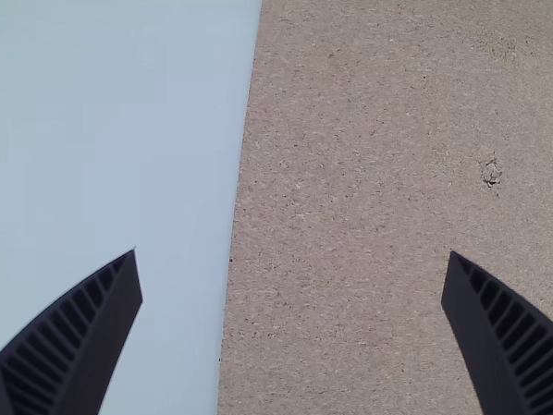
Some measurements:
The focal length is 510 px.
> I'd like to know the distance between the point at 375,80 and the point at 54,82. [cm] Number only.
16.3
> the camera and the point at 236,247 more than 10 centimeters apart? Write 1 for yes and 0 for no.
1
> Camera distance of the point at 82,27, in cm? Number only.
23.6
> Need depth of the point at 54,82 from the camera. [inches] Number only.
9.2
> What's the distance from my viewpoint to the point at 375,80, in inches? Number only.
9.2
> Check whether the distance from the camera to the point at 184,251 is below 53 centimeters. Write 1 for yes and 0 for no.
1
